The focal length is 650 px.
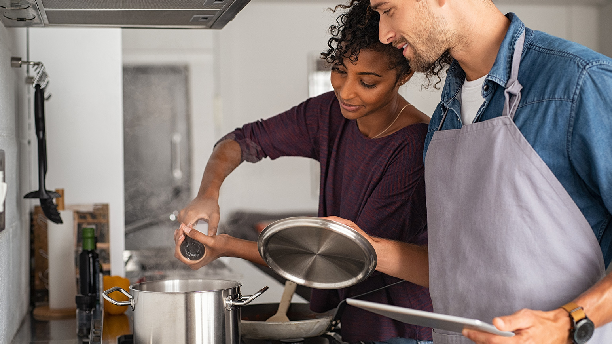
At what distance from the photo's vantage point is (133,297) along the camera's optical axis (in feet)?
4.00

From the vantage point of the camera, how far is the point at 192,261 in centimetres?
154

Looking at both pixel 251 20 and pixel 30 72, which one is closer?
pixel 30 72

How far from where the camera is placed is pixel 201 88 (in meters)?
4.32

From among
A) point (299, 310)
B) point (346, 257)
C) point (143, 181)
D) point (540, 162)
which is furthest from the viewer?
point (143, 181)

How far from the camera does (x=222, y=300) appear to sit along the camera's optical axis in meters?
1.19

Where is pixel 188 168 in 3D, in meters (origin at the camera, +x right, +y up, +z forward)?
(-0.76, 0.03, 4.26)

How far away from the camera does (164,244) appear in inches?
117

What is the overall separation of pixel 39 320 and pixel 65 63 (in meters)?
0.81

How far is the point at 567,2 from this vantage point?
15.4 ft

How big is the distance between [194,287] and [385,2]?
69cm

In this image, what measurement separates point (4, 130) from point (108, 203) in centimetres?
70

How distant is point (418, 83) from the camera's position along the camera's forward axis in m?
4.29

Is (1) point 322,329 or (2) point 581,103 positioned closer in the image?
(2) point 581,103

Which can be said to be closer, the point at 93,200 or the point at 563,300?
the point at 563,300

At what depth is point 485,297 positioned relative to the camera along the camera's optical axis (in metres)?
1.11

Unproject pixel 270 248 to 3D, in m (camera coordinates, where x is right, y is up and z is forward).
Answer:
(-0.07, -0.15, 1.30)

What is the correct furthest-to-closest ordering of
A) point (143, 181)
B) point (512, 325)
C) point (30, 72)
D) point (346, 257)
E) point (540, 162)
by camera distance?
point (143, 181) > point (30, 72) > point (346, 257) > point (540, 162) > point (512, 325)

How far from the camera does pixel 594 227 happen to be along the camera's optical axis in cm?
105

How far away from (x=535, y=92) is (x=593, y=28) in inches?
163

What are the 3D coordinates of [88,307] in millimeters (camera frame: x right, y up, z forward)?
(-573, -357, 1718)

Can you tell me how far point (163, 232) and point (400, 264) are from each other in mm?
1861

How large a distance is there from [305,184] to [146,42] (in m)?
1.56
